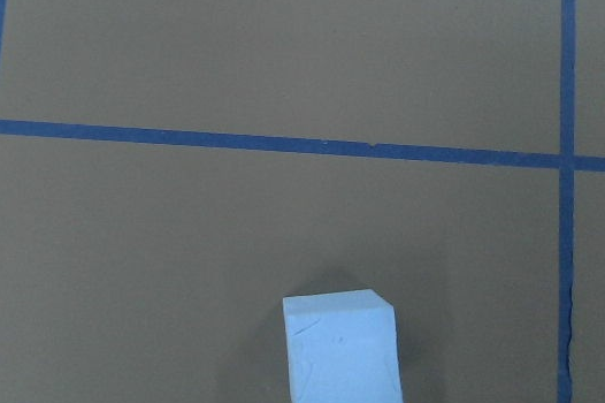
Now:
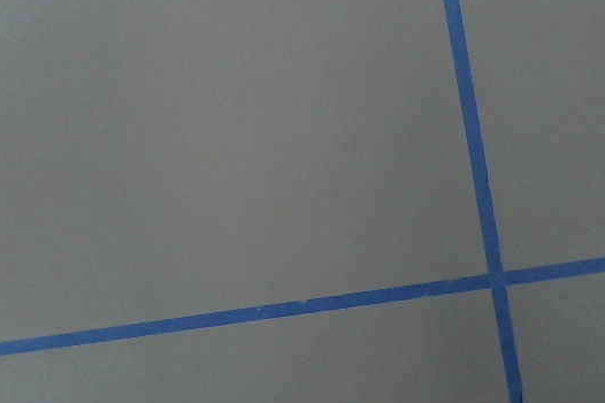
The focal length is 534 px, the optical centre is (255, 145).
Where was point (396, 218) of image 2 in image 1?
[481, 80]
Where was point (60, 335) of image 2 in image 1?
[102, 126]
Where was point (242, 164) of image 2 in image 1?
out of view
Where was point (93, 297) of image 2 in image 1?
[151, 94]
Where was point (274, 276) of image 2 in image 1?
[346, 112]
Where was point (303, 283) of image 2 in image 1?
[374, 125]
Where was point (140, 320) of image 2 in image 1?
[195, 128]
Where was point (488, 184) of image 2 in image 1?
[574, 67]
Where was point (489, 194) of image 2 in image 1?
[573, 76]
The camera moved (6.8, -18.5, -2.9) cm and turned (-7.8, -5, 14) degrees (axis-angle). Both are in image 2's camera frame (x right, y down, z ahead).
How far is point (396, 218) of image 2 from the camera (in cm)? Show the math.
Same point in image 1: (481, 80)
Lens distortion: small
With the camera's turn undone = (481, 80) rotated by (7.8, 5, -14) degrees = (513, -63)
Shift in y = -63 - 218 = -281 px
Pixels from centre = -63 - 145 = -208 px
Depth = (focal length × move down - pixels from centre × move ahead) / shift = (534 × (-18.5) - (-208) × (-2.9)) / (-281) = (-9879 - 603.2) / (-281) = -10482.2 / (-281) = 37.3 cm
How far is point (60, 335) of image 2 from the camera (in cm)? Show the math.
Same point in image 1: (102, 126)
Lens distortion: small
With the camera's turn undone = (102, 126) rotated by (7.8, 5, -14) degrees = (141, 86)
Shift in y = 86 - 335 = -249 px
Pixels from centre = 86 - 145 = -59 px
Depth = (focal length × move down - pixels from centre × move ahead) / shift = (534 × (-18.5) - (-59) × (-2.9)) / (-249) = (-9879 - 171.1) / (-249) = -10050.1 / (-249) = 40.4 cm
